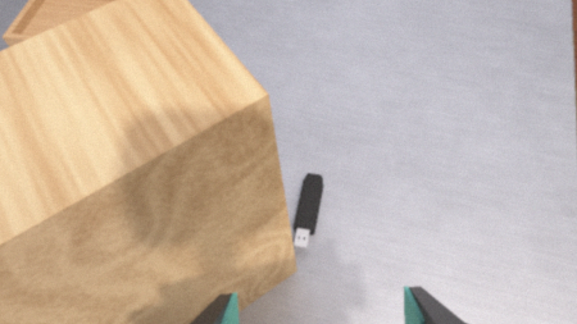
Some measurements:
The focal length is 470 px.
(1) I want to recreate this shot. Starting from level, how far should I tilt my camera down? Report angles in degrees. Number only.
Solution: 59
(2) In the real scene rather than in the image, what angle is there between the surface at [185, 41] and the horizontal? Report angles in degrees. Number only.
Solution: 0
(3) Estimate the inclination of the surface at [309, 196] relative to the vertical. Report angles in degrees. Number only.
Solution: 90
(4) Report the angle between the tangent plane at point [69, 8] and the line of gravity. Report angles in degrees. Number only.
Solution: 90
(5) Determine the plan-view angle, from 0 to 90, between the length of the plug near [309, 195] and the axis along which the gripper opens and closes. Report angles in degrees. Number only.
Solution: 78
